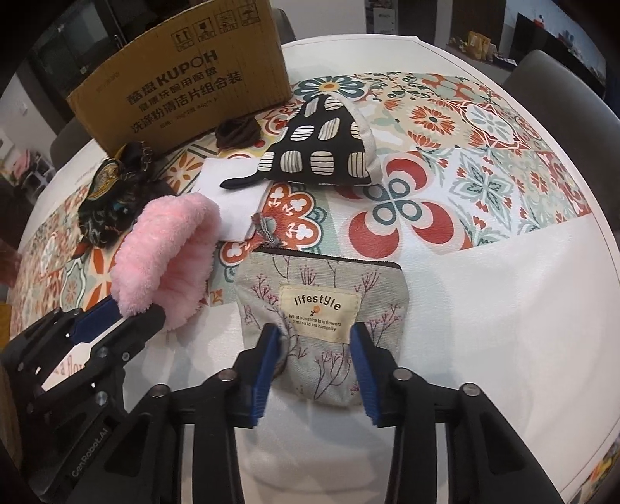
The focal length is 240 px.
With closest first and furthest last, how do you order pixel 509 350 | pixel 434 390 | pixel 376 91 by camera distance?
pixel 434 390
pixel 509 350
pixel 376 91

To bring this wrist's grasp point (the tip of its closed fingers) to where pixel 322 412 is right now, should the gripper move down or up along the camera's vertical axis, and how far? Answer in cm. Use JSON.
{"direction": "down", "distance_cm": 4.4}

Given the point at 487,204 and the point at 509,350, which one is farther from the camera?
the point at 487,204

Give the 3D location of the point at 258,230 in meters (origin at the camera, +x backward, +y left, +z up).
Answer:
(-0.161, 0.038, 0.025)

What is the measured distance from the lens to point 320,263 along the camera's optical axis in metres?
0.134

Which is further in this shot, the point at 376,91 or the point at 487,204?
the point at 376,91

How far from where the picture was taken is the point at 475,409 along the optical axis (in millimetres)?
55

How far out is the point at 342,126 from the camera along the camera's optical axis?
0.125 meters

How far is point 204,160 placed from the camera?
20.8 cm

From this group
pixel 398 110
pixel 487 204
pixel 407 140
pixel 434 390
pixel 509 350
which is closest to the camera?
pixel 434 390

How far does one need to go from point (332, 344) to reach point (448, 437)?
2.88 inches

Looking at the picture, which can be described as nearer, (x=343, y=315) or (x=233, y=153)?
(x=343, y=315)

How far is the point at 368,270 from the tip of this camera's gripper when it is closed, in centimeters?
4.5

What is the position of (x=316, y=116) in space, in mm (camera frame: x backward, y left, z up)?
(-142, -2, 104)

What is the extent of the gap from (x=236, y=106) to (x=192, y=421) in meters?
0.274

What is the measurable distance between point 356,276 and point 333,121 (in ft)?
0.317

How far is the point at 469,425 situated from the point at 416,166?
0.595 ft

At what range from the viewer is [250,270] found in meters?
0.140

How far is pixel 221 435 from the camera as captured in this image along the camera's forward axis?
0.165 ft

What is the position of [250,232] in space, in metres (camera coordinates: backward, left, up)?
(-0.161, 0.044, 0.024)

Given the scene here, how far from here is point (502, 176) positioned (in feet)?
0.520

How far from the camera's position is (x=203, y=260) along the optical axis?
0.140 meters

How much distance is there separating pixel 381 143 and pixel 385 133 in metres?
0.018

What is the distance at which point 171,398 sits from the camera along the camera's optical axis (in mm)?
65

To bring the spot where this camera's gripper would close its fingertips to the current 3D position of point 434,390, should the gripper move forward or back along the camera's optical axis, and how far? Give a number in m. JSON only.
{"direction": "back", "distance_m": 0.057}

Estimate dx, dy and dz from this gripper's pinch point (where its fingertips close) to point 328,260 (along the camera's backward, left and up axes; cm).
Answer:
(-0.6, -0.7, 4.0)

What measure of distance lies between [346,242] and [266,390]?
10.1 cm
